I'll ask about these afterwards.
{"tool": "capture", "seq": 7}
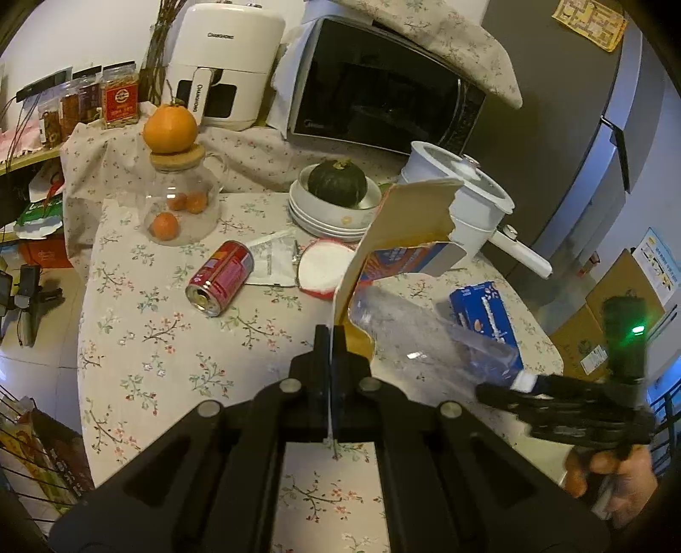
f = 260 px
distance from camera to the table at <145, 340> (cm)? 22.8 cm.
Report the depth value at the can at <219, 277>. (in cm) 26.8 cm.
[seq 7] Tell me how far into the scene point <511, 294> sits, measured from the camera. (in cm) 50.0 cm.
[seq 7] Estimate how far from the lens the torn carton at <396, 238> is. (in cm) 16.1 cm.
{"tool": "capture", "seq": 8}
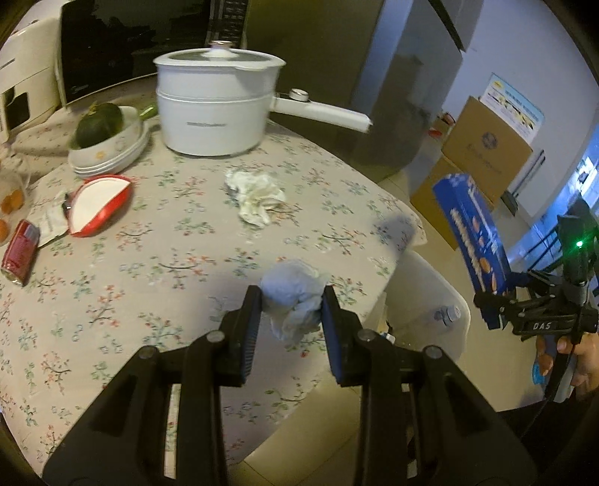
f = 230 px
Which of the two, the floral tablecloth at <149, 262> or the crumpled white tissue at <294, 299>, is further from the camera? The floral tablecloth.
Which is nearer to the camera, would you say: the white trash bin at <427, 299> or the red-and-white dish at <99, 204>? The red-and-white dish.
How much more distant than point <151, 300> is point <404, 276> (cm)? 22.3 cm.
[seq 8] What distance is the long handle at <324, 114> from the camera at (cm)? 40.0 cm.
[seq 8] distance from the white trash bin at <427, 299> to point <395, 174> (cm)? 89.7 cm.
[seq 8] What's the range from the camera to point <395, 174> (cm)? 112.7 cm.
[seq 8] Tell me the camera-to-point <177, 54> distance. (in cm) 28.5 cm.
